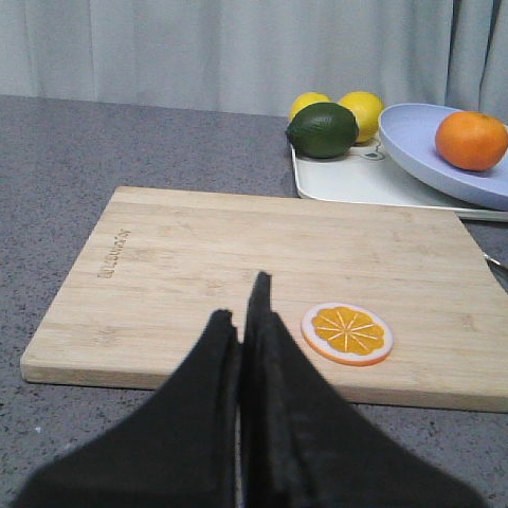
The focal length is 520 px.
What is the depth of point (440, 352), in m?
0.328
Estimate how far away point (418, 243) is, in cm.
44.6
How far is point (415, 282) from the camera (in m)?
0.396
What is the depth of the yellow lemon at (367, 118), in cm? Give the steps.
Real size ~ 6.2 cm
Edges: (355, 91), (374, 134)
Apparent size = sqrt((374 - 355)**2 + (134 - 91)**2) = 47 px
Depth = focal length * real size / apparent size = 520 * 6.2 / 47 = 68.6 cm
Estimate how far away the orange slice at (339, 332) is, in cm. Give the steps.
Real size ~ 5.7 cm
Edges: (302, 323), (391, 345)
Apparent size = sqrt((391 - 302)**2 + (345 - 323)**2) = 92 px
Depth = focal length * real size / apparent size = 520 * 5.7 / 92 = 32.2 cm
